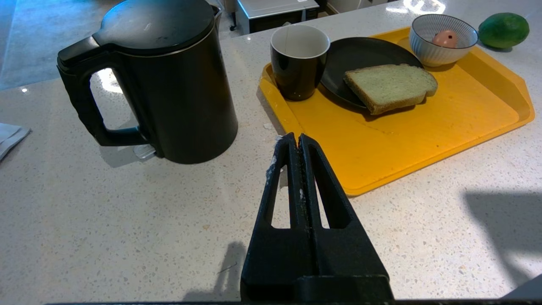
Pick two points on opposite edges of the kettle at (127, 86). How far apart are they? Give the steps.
Actual span ≈ 16.6 cm
Endpoints: (69, 96), (224, 71)
Span in the image = sqrt((224 - 69)^2 + (96 - 71)^2) = 157 px
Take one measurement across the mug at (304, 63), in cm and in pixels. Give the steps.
Actual span ≈ 8.3 cm
Endpoints: (271, 56), (324, 68)
Span in the image = sqrt((324 - 271)^2 + (68 - 56)^2) = 54 px
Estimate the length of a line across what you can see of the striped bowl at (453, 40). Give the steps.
Actual span ≈ 11.9 cm
Endpoints: (409, 40), (477, 40)
Span in the image = 477 - 409 = 68 px
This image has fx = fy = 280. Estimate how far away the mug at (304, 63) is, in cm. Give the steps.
Distance = focal length * actual span / span in the image = 280 * 8.3 / 54 = 43.0 cm
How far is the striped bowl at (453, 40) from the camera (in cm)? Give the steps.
Distance = focal length * actual span / span in the image = 280 * 11.9 / 68 = 49.0 cm
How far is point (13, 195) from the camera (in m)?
0.371
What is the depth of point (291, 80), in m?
0.432
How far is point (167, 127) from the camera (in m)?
0.342
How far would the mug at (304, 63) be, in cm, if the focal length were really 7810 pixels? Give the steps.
Distance = focal length * actual span / span in the image = 7810 * 8.3 / 54 = 1200.4 cm
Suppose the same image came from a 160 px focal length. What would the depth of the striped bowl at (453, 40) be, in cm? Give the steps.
Distance = focal length * actual span / span in the image = 160 * 11.9 / 68 = 28.0 cm
